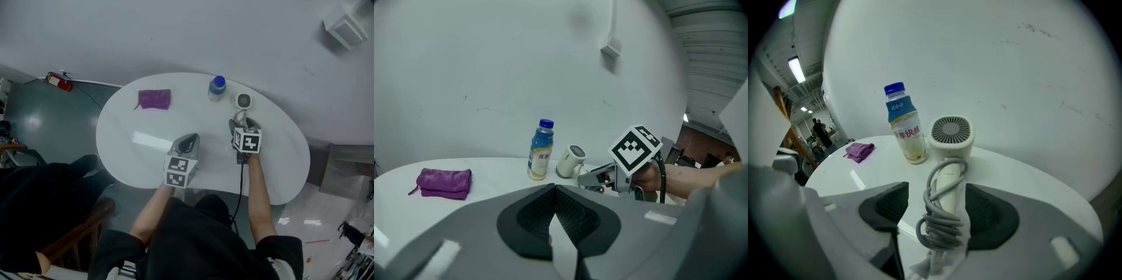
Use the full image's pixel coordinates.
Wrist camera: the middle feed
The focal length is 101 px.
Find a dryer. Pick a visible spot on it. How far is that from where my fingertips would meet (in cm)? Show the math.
Where the fingertips would meet: at (560, 182), depth ≈ 11.0 cm
Dryer: at (570, 161), depth ≈ 32.3 cm
Forward = object depth - fingertip depth = 32.3 - 11.0 = 21.3 cm
Right of the fingertips ≈ 4.7 cm
Down from the fingertips ≈ 2.9 cm
Straight-line distance = √(forward² + right² + down²) = √(21.3² + 4.7² + 2.9²) = 22.0 cm
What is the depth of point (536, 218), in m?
0.071
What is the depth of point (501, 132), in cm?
37.8
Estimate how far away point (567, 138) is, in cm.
46.2
